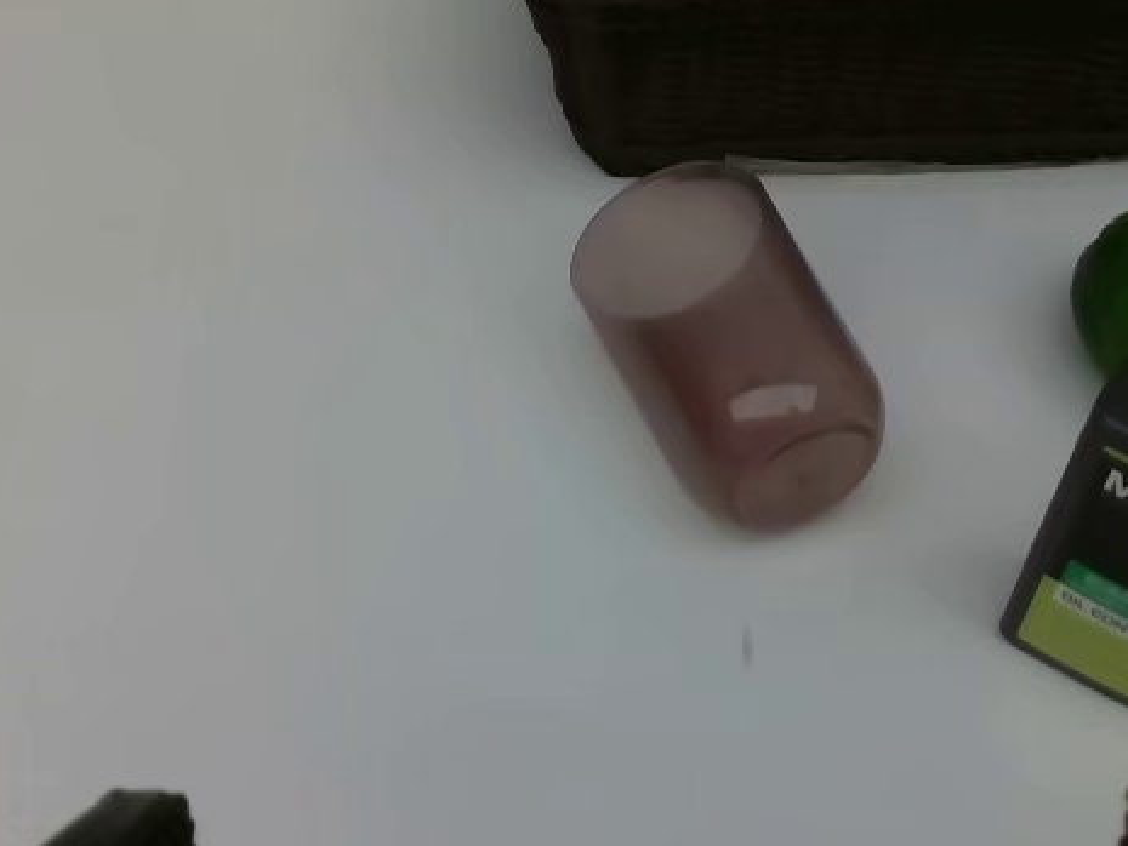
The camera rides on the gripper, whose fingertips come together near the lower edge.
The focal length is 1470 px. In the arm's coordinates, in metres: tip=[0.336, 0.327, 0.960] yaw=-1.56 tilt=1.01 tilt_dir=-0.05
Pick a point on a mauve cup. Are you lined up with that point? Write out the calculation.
Mauve cup: pixel (753, 386)
Where the gripper would land, going straight down: below the image
Error right in the image ~ 0.054 m
Error up in the image ~ 0.200 m
Image right, in the arm's axes = (cos(yaw), sin(yaw)) = (cos(-1.56), sin(-1.56)) = (0.011, -1.000)
Image up, in the arm's axes = (-sin(yaw), cos(yaw)) = (1.000, 0.011)
Move = error right * image right + error up * image up = 0.054 * (0.011, -1.000) + 0.200 * (1.000, 0.011) = (0.201, -0.052) m
Target = tip + move = (0.336, 0.327) + (0.201, -0.052) = (0.537, 0.275) m
Length of the move = sqrt(0.201**2 + (-0.052)**2) = 0.208 m
Lined up (within 0.02 m)? 0.208 >= 0.02, so no
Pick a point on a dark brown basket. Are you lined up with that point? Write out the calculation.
Dark brown basket: pixel (961, 23)
Where the gripper would land, going straight down: below the image
Error right in the image ~ 0.127 m
Error up in the image ~ 0.338 m
Image right, in the arm's axes = (cos(yaw), sin(yaw)) = (cos(-1.56), sin(-1.56)) = (0.011, -1.000)
Image up, in the arm's axes = (-sin(yaw), cos(yaw)) = (1.000, 0.011)
Move = error right * image right + error up * image up = 0.127 * (0.011, -1.000) + 0.338 * (1.000, 0.011) = (0.339, -0.123) m
Target = tip + move = (0.336, 0.327) + (0.339, -0.123) = (0.675, 0.204) m
Length of the move = sqrt(0.339**2 + (-0.123)**2) = 0.361 m
Lined up (within 0.02 m)? 0.361 >= 0.02, so no
